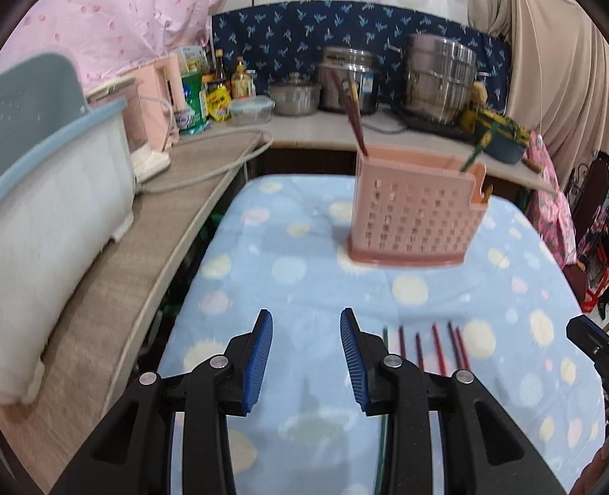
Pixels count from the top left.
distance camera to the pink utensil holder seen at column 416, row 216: 266 millimeters
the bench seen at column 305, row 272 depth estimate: 318 millimeters
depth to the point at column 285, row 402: 200 millimeters
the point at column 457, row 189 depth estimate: 234 millimeters
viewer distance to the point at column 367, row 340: 91 millimeters
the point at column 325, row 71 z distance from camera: 706 millimeters
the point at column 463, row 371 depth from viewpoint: 63 millimeters
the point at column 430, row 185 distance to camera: 235 millimeters
